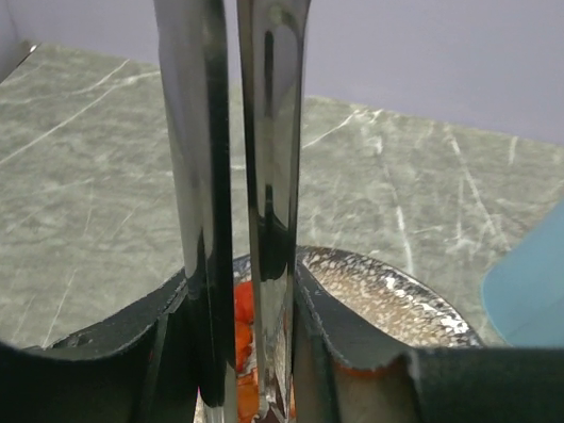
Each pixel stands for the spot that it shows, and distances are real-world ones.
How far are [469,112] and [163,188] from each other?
1.285 feet

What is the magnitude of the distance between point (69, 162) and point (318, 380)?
1.339ft

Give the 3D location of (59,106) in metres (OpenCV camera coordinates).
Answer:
(-0.249, -0.118, 0.454)

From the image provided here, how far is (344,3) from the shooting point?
1.520ft

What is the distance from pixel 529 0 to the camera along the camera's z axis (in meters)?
0.438

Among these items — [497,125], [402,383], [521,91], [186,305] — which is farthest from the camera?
[497,125]

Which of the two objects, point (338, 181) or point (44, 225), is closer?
point (44, 225)

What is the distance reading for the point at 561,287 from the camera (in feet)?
0.971

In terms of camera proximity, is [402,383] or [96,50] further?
[96,50]

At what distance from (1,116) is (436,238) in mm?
468

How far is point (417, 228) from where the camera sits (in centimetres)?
41.9

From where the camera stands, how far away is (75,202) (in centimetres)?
37.3

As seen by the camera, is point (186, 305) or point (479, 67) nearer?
point (186, 305)

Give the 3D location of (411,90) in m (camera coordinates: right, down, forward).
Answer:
(0.160, -0.151, 0.525)

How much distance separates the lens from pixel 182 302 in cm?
10.0

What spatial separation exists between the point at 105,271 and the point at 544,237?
0.341 meters

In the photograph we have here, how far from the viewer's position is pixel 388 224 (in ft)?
1.369

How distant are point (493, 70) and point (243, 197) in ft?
1.096

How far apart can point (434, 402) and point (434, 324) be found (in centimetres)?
33.2

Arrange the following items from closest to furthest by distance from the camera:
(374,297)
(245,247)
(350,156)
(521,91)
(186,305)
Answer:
(186,305), (374,297), (245,247), (350,156), (521,91)

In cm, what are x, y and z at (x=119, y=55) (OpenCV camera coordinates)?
(-21.1, -20.2, 53.3)

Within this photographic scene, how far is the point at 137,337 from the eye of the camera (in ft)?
0.247

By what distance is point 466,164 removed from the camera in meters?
0.496
